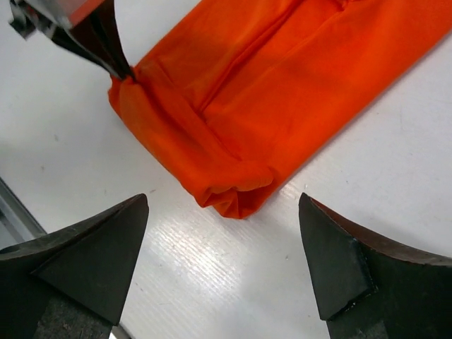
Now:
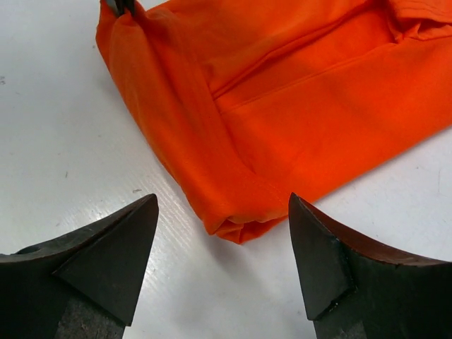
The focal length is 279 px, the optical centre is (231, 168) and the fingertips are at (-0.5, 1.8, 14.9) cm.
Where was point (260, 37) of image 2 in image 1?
[226, 50]
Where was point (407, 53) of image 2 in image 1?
[354, 15]
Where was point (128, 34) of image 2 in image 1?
[129, 91]
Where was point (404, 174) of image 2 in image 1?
[368, 123]
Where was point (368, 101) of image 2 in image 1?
[326, 69]
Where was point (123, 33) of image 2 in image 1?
[126, 91]
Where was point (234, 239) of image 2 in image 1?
[235, 215]
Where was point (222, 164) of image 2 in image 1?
[211, 159]
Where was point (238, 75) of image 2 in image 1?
[214, 87]
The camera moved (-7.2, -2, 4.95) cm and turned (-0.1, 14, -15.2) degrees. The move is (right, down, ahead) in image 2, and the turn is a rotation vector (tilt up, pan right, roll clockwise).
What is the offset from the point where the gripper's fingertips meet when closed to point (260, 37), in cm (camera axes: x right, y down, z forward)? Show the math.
In image 1: (226, 50)
Lens distortion: small
With the camera's turn undone = (226, 50) rotated by (0.1, -14, 15.2) degrees = (189, 41)
Parallax in x = 189 - 260 = -71 px
Pixels from centre = 189 - 231 = -42 px
Depth = (focal length * move right - pixels from centre * move ahead) / parallax = (279 * (-7.2) - (-42) * 4.95) / (-71) = (-2008.8 - (-207.9)) / (-71) = -1800.9 / (-71) = 25.4 cm
Right of the camera = (x - centre x) * depth / focal length = (260 - 231) * 25.4 / 279 = 2.6 cm
Down from the camera = (y - centre y) * depth / focal length = (37 - 168) * 25.4 / 279 = -11.9 cm
Offset = (right, down, depth) - fingertips = (2.6, -11.9, 25.4) - (-0.5, 1.8, 14.9) = (3.1, -13.7, 10.5) cm
Between the fingers? no
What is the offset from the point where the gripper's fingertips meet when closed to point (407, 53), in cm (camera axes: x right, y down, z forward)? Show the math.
In image 1: (354, 15)
Lens distortion: small
With the camera's turn undone = (354, 15) rotated by (0.1, -14, 15.2) degrees = (312, 53)
Parallax in x = 312 - 407 = -95 px
Pixels from centre = 312 - 231 = 81 px
Depth = (focal length * move right - pixels from centre * move ahead) / parallax = (279 * (-7.2) - 81 * 4.95) / (-95) = (-2008.8 - 400.95) / (-95) = -2409.75 / (-95) = 25.4 cm
Right of the camera: about 16.3 cm
Down from the camera: about -10.6 cm
Offset = (right, down, depth) - fingertips = (16.3, -10.6, 25.4) - (-0.5, 1.8, 14.9) = (16.8, -12.4, 10.5) cm
Between the fingers? no
